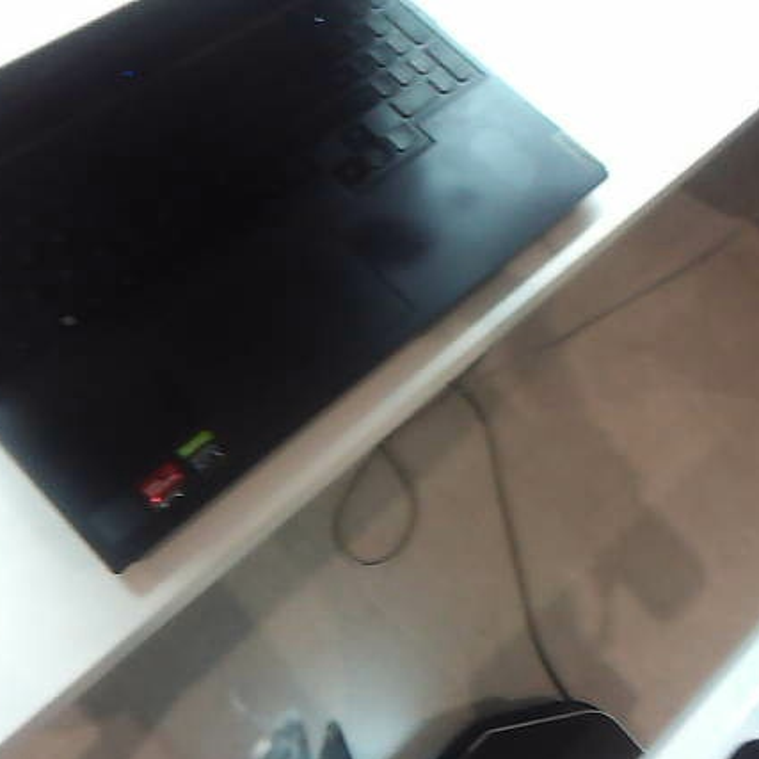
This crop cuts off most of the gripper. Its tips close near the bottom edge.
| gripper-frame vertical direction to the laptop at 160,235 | down |
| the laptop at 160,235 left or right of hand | left |
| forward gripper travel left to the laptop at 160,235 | 34.9 centimeters |
